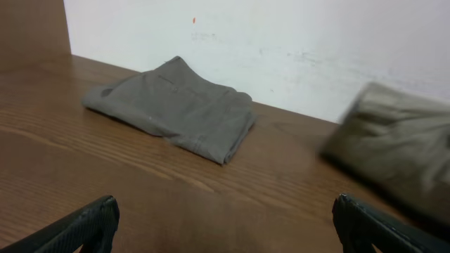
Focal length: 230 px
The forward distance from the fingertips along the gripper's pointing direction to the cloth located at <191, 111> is 0.34 meters.
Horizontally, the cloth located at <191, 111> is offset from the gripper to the left.
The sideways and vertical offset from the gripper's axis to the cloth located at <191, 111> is 0.07 meters to the left and 0.10 meters down.
